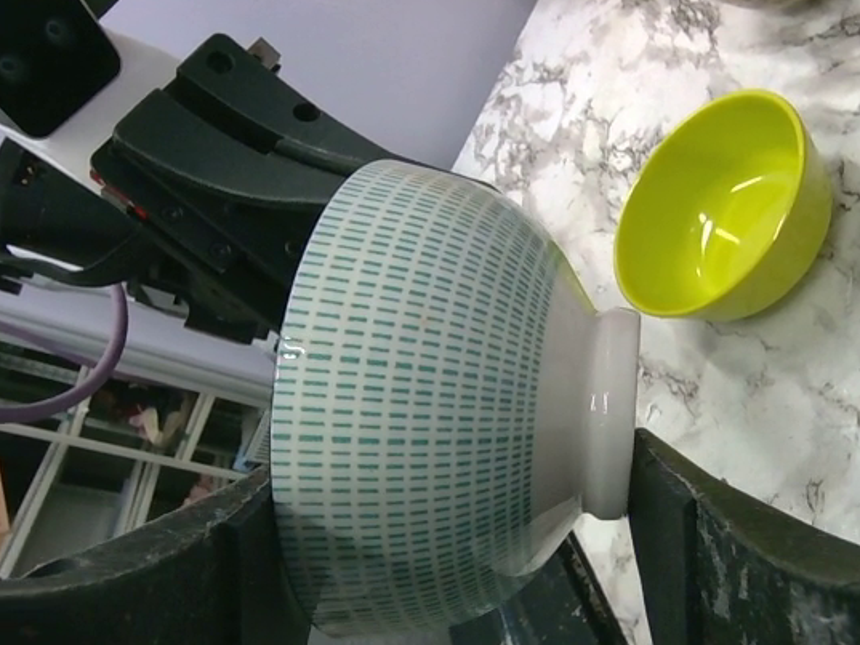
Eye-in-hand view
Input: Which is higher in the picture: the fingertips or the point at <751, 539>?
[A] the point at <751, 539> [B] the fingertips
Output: [B]
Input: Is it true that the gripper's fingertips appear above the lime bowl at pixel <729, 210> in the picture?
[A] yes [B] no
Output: [B]
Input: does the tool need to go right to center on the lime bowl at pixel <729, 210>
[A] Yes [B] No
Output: [A]
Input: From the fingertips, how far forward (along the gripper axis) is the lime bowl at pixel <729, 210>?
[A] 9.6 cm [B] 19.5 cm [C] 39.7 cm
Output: [B]
